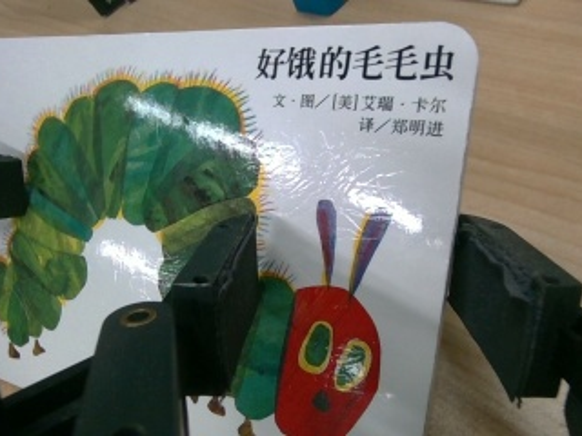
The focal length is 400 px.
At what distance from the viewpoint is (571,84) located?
0.149 metres

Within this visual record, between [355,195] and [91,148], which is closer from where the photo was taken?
[355,195]

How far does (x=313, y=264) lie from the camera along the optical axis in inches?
3.54

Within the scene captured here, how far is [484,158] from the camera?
0.147 meters

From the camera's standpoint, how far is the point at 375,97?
84mm

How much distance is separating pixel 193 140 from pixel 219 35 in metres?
0.027

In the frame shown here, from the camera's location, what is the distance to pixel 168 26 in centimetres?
28.7

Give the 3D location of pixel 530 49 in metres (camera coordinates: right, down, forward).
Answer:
(0.105, -0.074, 0.165)

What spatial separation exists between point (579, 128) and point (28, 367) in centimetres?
21.9

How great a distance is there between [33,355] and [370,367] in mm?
124

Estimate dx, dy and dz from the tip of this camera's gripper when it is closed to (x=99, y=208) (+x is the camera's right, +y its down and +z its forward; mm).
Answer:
(-75, -9, 13)

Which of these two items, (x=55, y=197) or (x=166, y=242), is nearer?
(x=166, y=242)

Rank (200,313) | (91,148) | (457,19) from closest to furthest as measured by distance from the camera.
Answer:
(200,313) < (91,148) < (457,19)

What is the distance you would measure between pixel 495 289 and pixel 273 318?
49mm

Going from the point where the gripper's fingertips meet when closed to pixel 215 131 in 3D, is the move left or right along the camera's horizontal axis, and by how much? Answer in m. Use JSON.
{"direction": "left", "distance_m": 0.036}

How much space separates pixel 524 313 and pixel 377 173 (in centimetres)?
3.9

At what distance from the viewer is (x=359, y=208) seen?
0.280ft

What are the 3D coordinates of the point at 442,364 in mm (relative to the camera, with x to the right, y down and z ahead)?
(47, 45, 118)

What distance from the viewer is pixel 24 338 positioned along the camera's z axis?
0.486 ft

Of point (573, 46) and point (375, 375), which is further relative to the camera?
point (573, 46)

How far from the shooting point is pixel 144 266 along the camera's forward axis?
4.50 inches

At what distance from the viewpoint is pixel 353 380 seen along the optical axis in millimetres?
86

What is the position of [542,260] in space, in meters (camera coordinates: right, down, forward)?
(0.045, 0.008, 0.067)

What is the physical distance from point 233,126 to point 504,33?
0.149 metres

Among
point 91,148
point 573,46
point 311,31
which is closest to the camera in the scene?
point 311,31

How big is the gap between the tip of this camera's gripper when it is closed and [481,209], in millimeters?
58

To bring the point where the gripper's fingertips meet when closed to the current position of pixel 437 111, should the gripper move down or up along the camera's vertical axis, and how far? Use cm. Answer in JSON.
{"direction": "up", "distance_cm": 2.8}
